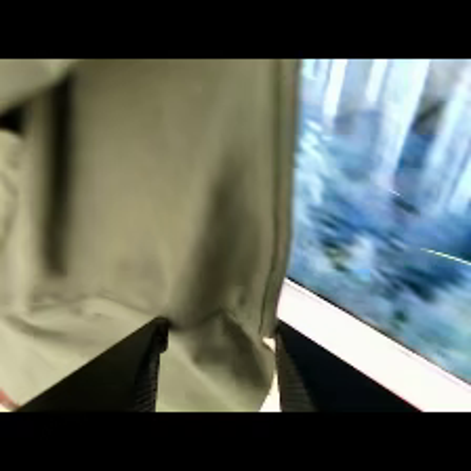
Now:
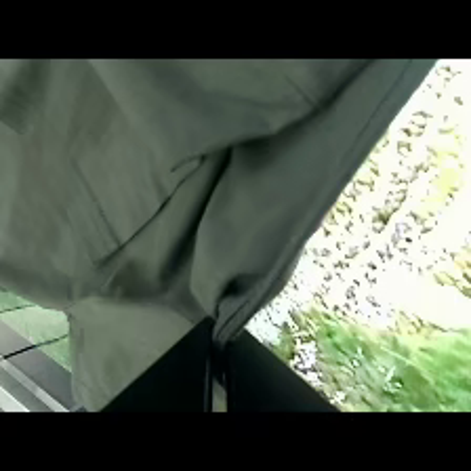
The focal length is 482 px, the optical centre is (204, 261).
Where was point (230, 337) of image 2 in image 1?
on the gripper
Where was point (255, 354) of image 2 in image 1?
on the gripper
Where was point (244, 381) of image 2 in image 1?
on the gripper
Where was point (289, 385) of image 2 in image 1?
on the gripper
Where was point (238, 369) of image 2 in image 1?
on the gripper
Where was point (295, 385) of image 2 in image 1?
on the gripper
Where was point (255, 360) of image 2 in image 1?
on the gripper
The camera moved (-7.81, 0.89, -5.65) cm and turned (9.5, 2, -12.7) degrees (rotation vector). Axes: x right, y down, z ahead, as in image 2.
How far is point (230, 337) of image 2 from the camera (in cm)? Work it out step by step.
In image 1: it moves with the camera, so can't triangulate
Depth by eye ~ 14.6 cm
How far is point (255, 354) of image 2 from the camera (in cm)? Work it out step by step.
In image 1: it moves with the camera, so can't triangulate
Depth by eye ~ 13.2 cm
